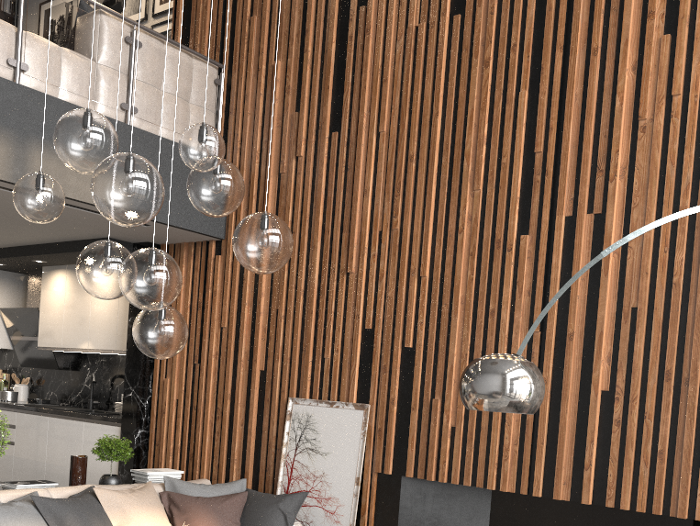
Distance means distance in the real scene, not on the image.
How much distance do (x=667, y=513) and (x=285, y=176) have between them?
355 centimetres

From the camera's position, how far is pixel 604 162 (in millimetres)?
4637

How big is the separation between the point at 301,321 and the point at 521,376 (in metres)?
3.11

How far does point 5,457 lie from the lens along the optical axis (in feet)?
25.6

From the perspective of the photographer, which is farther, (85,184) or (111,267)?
(85,184)

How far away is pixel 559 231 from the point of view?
4.70 meters

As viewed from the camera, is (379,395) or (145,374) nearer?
(379,395)

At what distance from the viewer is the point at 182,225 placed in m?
6.12

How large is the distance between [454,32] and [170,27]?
360 centimetres

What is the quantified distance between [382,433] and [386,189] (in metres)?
1.62

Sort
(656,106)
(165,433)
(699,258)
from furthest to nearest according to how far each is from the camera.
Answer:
(165,433) > (656,106) > (699,258)

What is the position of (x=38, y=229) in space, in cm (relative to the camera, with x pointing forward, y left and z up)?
(664, 252, 26)

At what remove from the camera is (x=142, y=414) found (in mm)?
6654

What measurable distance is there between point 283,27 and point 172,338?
3.62 meters

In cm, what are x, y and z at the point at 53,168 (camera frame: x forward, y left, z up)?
(532, 189, 59)

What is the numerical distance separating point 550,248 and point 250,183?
2.58 metres

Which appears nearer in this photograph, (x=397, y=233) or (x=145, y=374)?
(x=397, y=233)

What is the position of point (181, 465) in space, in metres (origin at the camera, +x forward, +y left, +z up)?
(6.36, 1.38, -1.63)

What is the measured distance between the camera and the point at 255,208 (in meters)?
6.31

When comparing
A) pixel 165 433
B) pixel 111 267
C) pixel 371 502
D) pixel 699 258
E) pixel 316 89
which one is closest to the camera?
pixel 111 267

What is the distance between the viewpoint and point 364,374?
213 inches

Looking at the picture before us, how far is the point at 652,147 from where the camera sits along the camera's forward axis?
4472 mm

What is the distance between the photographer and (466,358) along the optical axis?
16.2 feet
